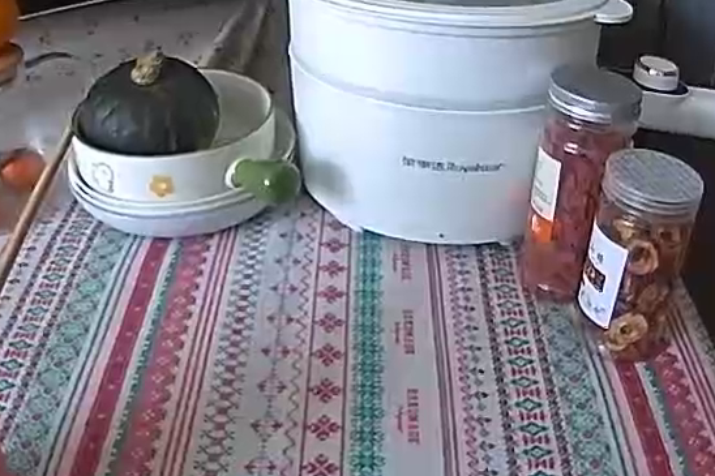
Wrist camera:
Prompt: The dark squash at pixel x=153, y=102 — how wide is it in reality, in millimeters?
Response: 96 millimeters

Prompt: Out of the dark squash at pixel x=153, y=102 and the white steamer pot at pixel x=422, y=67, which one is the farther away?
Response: The dark squash is deeper.

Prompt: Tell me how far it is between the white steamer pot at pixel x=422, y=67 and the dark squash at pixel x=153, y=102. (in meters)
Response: They're about 0.188 meters apart.

